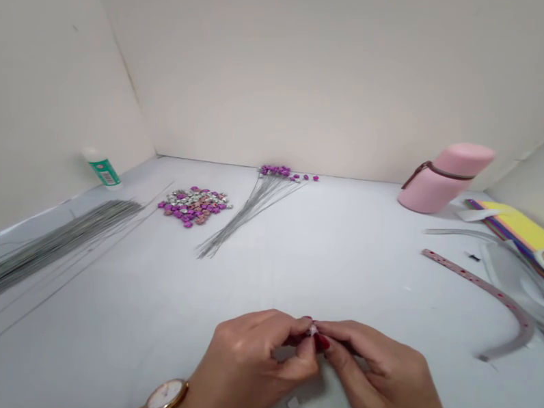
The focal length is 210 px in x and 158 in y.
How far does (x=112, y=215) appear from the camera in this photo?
333mm

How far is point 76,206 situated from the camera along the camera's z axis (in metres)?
0.343

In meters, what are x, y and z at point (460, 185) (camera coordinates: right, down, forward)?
(0.321, -0.043, 0.383)

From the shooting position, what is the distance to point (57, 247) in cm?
27.8

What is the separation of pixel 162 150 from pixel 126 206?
0.264m

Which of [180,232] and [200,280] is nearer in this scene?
[200,280]

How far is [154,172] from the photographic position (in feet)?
1.527

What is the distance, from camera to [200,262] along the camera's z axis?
287 mm

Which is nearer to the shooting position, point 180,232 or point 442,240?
point 180,232

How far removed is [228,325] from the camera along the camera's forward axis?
0.173 meters

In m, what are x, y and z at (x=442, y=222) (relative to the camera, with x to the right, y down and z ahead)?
(0.320, 0.044, 0.422)

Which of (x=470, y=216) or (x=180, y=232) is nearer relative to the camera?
(x=180, y=232)

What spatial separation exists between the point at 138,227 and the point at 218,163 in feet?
0.906

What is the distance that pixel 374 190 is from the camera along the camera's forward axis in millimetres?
495

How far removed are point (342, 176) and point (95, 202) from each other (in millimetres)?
520

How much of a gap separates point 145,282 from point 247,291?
0.127 m

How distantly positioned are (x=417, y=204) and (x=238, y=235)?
1.167 ft

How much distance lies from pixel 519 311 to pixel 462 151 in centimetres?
29.8

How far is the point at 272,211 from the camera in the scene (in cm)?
39.5

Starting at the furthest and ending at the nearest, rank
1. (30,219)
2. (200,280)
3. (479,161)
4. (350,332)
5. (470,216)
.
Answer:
(470,216), (479,161), (30,219), (200,280), (350,332)

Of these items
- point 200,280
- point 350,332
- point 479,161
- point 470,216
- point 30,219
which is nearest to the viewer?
point 350,332

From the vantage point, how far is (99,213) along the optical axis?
333 mm

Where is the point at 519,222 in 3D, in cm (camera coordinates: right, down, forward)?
(44.8, 4.3, 41.5)
